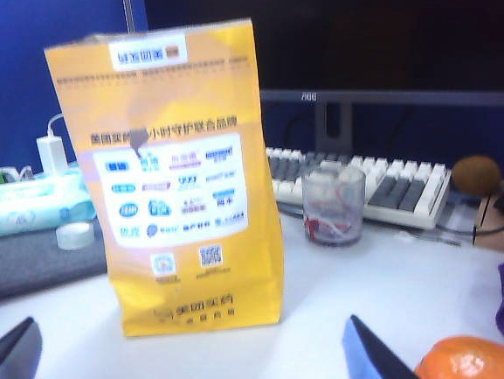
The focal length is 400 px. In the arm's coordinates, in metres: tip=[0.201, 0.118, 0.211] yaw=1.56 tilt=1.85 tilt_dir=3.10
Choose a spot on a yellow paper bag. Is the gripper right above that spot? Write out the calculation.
Yellow paper bag: pixel (181, 178)
Spot straight below the gripper: below the picture
Gap right in the picture: about -0.035 m
Gap up in the picture: about 0.214 m
Picture right, in the arm's axes = (cos(yaw), sin(yaw)) = (cos(1.56), sin(1.56)) = (0.011, 1.000)
Picture up, in the arm's axes = (-sin(yaw), cos(yaw)) = (-1.000, 0.011)
Move = gap right * picture right + gap up * picture up = -0.035 * (0.011, 1.000) + 0.214 * (-1.000, 0.011) = (-0.214, -0.033) m
New position = tip + move = (0.201, 0.118) + (-0.214, -0.033) = (-0.013, 0.085) m
Distance to move = sqrt((-0.214)^2 + (-0.033)^2) = 0.217 m
Lined up (within 0.02 m)? 0.217 >= 0.02, so no
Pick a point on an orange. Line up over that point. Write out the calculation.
Orange: pixel (460, 357)
Spot straight below the gripper: below the picture
Gap right in the picture: about 0.139 m
Gap up in the picture: about 0.126 m
Picture right, in the arm's axes = (cos(yaw), sin(yaw)) = (cos(1.56), sin(1.56)) = (0.011, 1.000)
Picture up, in the arm's axes = (-sin(yaw), cos(yaw)) = (-1.000, 0.011)
Move = gap right * picture right + gap up * picture up = 0.139 * (0.011, 1.000) + 0.126 * (-1.000, 0.011) = (-0.124, 0.140) m
New position = tip + move = (0.201, 0.118) + (-0.124, 0.140) = (0.077, 0.258) m
Distance to move = sqrt((-0.124)^2 + 0.140^2) = 0.187 m
Lined up before moving (within 0.02 m)? 0.187 >= 0.02, so no
